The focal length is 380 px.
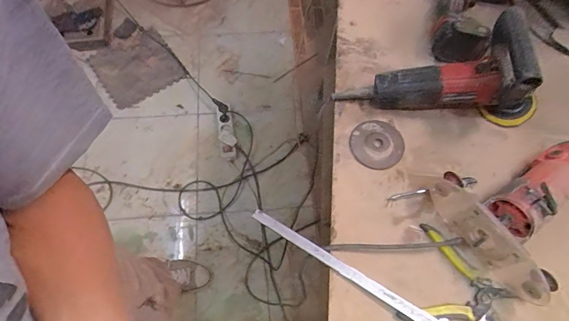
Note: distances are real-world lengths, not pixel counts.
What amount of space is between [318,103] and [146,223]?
751mm

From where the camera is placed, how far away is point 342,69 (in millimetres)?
690

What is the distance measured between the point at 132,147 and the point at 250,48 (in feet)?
2.06

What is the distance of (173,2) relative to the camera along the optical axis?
1.66m

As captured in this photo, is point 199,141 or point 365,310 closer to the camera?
point 365,310

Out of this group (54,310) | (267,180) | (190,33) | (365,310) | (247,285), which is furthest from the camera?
(190,33)

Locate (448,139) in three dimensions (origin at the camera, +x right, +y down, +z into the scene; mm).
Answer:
(276, -35, 641)

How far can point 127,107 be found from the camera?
151.1cm

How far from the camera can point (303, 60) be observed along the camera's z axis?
1538 millimetres

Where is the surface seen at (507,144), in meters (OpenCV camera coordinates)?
(0.368, -0.027, 0.629)

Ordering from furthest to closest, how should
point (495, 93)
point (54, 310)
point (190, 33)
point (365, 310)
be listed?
1. point (190, 33)
2. point (495, 93)
3. point (365, 310)
4. point (54, 310)

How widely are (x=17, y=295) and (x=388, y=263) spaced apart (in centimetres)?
44.7

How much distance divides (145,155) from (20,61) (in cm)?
123.4

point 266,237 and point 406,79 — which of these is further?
point 266,237

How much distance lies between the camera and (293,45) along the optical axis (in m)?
1.54

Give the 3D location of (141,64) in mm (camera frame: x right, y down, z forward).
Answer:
(-583, -391, 1550)

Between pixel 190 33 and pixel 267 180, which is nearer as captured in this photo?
pixel 267 180

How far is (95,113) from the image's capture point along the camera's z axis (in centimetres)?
32.8

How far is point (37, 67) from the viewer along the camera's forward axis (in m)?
0.26

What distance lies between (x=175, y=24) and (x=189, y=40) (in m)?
0.10

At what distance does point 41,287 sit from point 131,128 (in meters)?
1.23

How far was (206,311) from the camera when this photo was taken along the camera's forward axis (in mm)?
1167

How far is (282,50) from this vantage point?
1.56m
